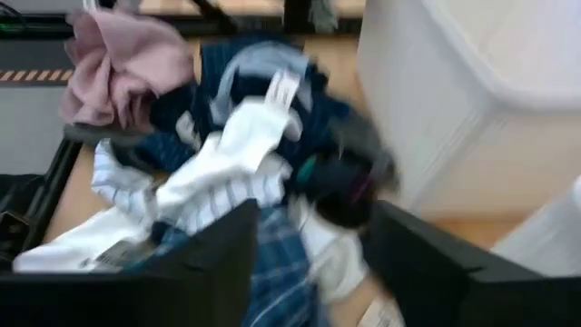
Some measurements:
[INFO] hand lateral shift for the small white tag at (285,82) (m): 0.020 left
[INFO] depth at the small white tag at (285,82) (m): 0.390
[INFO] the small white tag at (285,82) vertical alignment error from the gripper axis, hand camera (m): 0.021 up
